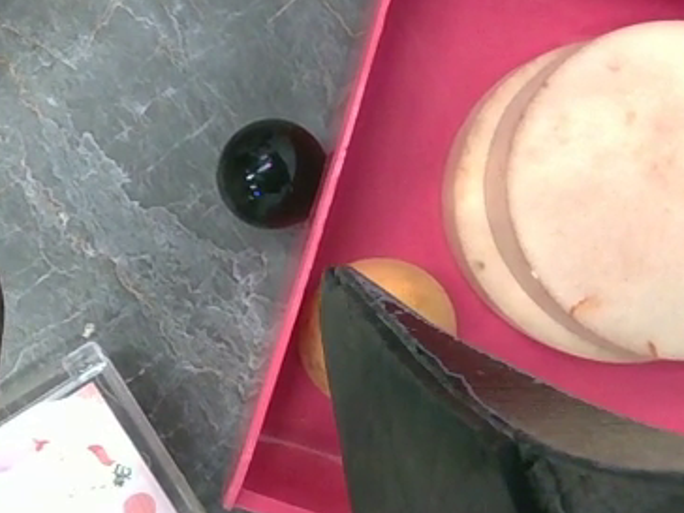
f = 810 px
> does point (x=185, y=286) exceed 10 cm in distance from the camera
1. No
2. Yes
2
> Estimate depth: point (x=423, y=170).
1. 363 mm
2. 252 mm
2
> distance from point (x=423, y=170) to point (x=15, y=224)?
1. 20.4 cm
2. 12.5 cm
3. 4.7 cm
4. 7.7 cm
2
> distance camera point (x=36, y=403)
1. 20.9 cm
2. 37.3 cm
1
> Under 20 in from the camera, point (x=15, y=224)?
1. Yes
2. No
1
